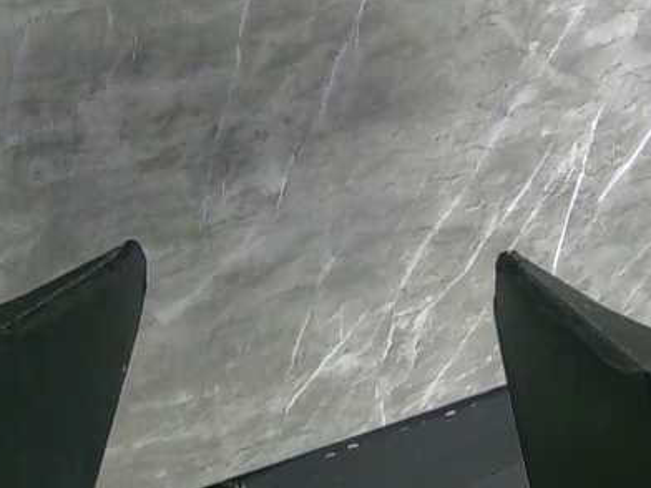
The extra depth of point 495,483 over point 548,332 is two hundred sixty-four millimetres.
The extra depth of point 314,34 over point 12,458 is seventy millimetres.
The extra depth of point 201,148 over point 190,7 is twenty-four millimetres.
As far as I can tell, point 510,160 is two hundred thirty millimetres from the camera.
